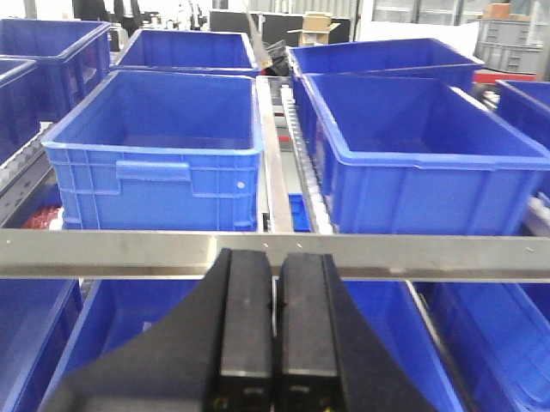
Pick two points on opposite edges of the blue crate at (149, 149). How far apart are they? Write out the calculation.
Actual size ≈ 29.5 cm
Edge pixels: (45, 149), (260, 151)
Size in the image = sqrt((260 - 45)^2 + (151 - 149)^2) = 215 px
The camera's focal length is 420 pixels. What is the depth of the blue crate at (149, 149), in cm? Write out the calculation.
Depth = focal length * actual size / size in the image = 420 * 29.5 / 215 = 57.6 cm
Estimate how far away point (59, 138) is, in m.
0.639
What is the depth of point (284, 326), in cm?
8.7
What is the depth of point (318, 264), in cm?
11.0
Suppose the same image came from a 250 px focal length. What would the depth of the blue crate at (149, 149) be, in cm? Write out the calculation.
Depth = focal length * actual size / size in the image = 250 * 29.5 / 215 = 34.3 cm
